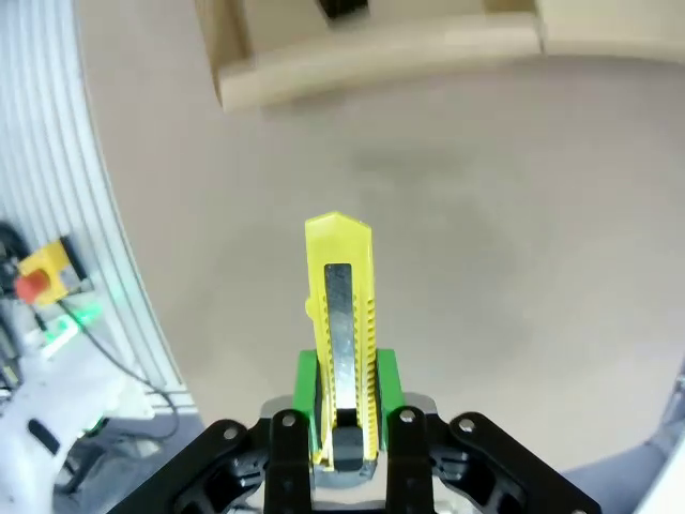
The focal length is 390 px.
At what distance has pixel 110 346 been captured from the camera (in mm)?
517

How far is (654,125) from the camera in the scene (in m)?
0.247

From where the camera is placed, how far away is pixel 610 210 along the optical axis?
0.922 feet

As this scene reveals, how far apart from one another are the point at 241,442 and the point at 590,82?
0.332m

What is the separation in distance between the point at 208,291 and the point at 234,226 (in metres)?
0.068

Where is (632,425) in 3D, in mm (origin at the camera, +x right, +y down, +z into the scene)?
(387, 215, 385)

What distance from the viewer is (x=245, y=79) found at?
0.600 ft

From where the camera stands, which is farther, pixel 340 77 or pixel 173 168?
pixel 173 168

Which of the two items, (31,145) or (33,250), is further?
(33,250)

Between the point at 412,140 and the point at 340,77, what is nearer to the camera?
the point at 340,77

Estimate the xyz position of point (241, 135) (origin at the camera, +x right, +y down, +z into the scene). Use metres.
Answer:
(-0.078, -0.099, 0.278)

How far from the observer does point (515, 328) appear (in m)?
0.330

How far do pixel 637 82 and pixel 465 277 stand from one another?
0.774 ft

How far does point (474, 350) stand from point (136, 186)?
33.7cm

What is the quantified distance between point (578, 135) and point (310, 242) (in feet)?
0.863

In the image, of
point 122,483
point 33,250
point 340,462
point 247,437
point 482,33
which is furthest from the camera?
point 122,483

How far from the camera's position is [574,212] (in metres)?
0.285

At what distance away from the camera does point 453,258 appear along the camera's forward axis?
0.307 meters

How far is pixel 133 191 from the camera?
0.298m

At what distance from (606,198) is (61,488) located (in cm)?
250.5

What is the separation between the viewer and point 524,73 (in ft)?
0.806

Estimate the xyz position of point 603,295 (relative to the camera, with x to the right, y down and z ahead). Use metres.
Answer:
(0.248, 0.028, 0.313)

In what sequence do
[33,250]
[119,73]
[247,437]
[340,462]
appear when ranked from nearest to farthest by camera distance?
[247,437] → [340,462] → [119,73] → [33,250]
